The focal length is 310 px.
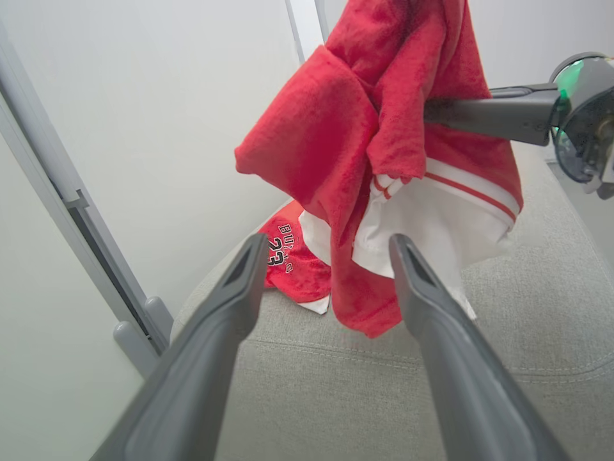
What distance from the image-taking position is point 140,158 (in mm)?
694

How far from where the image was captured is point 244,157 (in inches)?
6.85

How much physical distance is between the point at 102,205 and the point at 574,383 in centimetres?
73.8

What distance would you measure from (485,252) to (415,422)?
6.67 inches

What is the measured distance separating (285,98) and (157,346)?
28.07 inches

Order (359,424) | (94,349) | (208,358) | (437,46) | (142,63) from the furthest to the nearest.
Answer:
(142,63), (94,349), (359,424), (437,46), (208,358)

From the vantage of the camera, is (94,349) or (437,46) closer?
(437,46)

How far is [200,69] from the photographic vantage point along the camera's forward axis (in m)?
0.845

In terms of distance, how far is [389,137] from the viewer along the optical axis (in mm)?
148

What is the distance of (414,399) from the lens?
0.265 metres

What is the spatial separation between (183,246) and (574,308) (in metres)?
0.758

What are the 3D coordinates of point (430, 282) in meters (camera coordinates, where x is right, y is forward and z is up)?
(0.031, 0.077, -0.013)

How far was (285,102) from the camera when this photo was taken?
162 millimetres

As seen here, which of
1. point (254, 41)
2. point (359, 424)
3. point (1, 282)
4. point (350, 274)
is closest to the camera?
point (350, 274)

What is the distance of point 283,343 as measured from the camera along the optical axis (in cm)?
33.9

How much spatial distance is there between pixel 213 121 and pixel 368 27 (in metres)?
0.821

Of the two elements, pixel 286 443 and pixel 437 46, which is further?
pixel 286 443

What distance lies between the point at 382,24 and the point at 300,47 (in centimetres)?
134.3

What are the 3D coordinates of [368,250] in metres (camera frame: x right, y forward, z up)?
(0.037, 0.185, -0.012)

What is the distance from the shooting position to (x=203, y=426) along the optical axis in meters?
0.063

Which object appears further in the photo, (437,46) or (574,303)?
(574,303)

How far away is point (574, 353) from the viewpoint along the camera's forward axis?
223 millimetres

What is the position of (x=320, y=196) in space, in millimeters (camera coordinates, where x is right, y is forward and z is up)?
(8, 182, 20)
